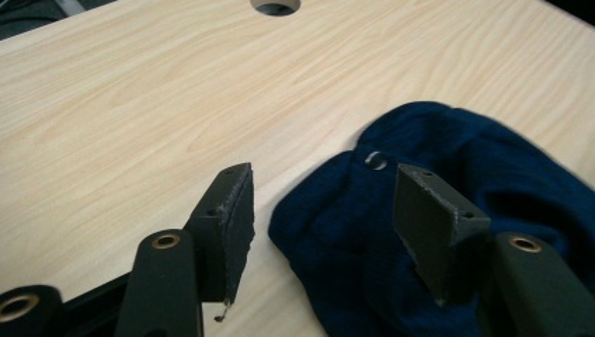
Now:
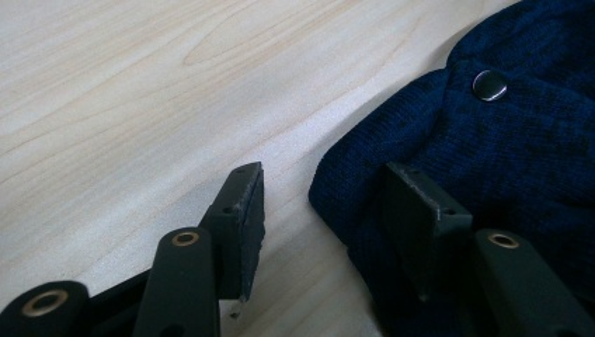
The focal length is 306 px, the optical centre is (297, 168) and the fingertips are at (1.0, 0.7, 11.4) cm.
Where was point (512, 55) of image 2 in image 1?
[391, 141]
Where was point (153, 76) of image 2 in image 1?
[169, 159]
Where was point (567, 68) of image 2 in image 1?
[421, 149]
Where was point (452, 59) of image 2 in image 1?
[358, 143]
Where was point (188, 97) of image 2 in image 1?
[191, 171]
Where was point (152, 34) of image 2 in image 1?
[168, 131]
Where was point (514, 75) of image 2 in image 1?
[390, 154]
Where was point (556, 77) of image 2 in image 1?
[414, 155]
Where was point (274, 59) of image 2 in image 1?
[246, 145]
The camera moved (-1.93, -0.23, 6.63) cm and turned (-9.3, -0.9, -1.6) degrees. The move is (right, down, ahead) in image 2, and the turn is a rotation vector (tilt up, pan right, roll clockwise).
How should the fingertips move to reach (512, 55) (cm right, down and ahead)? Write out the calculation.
Same point in image 1: (391, 141)
Lens distortion: small
With the camera's turn undone = (391, 141) rotated by (9.3, 0.9, 1.6) degrees = (400, 92)
Shift in x = 400 - 512 = -112 px
Pixels from centre = 400 - 297 = 103 px
Depth = (focal length × move right - pixels from centre × move ahead) / shift = (306 × (-1.93) - 103 × 6.63) / (-112) = (-590.58 - 682.89) / (-112) = -1273.47 / (-112) = 11.4 cm
Right of the camera ≈ 8.2 cm
Down from the camera ≈ -4.2 cm
Offset = (right, down, depth) - fingertips = (8.2, -4.2, 11.4) - (1.0, 0.7, 11.4) = (7.2, -4.9, 0.0) cm
Is that point where the fingertips would close? no
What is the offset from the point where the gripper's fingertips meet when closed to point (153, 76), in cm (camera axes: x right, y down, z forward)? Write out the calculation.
Same point in image 1: (169, 159)
Lens distortion: small
With the camera's turn undone = (169, 159) rotated by (9.3, 0.9, 1.6) degrees = (173, 105)
Shift in y = 105 - 76 = 29 px
Pixels from centre = 105 - 168 = -63 px
Depth = (focal length × move down - pixels from centre × move ahead) / shift = (306 × (-0.23) - (-63) × 6.63) / 29 = (-70.38 - (-417.69)) / 29 = 347.31 / 29 = 12.0 cm
Right of the camera = (x - centre x) × depth / focal length = (153 - 297) × 12.0 / 306 = -5.6 cm
Down from the camera = (y - centre y) × depth / focal length = (76 - 168) × 12.0 / 306 = -3.6 cm
Offset = (right, down, depth) - fingertips = (-5.6, -3.6, 12.0) - (1.0, 0.7, 11.4) = (-6.6, -4.3, 0.6) cm
Is that point where the fingertips would close? no
